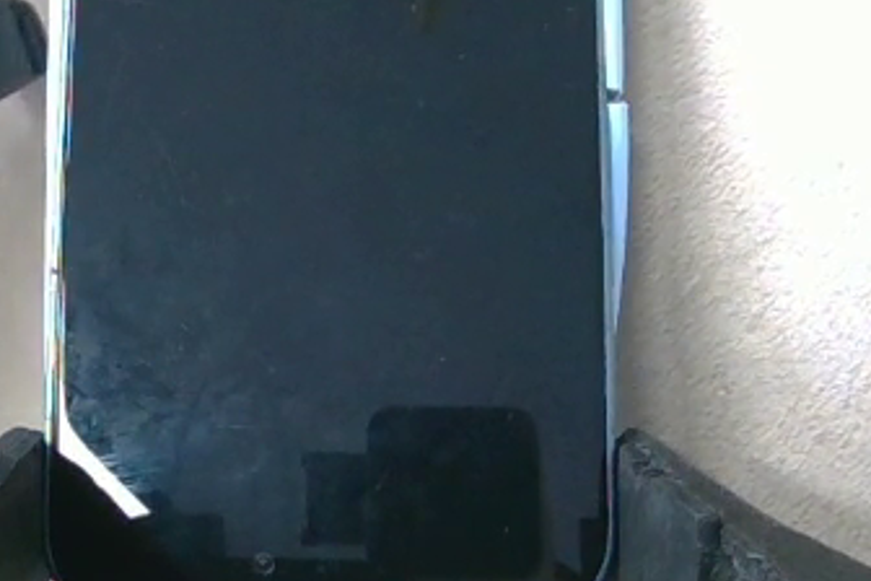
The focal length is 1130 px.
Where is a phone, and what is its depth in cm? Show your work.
Location: (333, 84)
Opposite edges: (50, 162), (610, 162)
Apparent span = 610 - 50 = 560 px
Physical span ~ 7.1 cm
Distance from the camera = focal length * physical span / apparent span = 1130 * 7.1 / 560 = 14.3 cm
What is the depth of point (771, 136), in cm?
14.4
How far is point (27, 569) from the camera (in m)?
0.131
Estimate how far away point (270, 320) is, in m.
0.141
